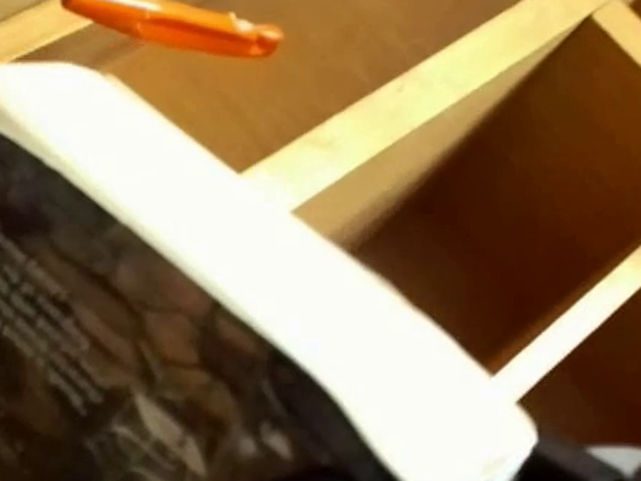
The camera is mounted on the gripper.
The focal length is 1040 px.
**Question:** Is the point at x=241, y=272 or is the point at x=477, y=188 the farther one from the camera? Reply in plain English.
**Answer:** The point at x=477, y=188 is the farther one.

**Question:** From this vantage point, how far off is the point at x=51, y=238? Reply in plain English.
**Answer:** Roughly 159 mm from the viewpoint.

**Question:** What's the depth of the point at x=460, y=139 in this frame? Reply in plain English.
**Answer:** Somewhere near 415 mm.

**Question:** what is the distance from camera to the point at x=422, y=103 minus the distance to the point at x=92, y=410
Reply in plain English.
**Answer:** The gap is 177 mm.

**Question:** What's the depth to the point at x=600, y=44? Reply in plain English.
**Answer:** Looks like 398 mm.

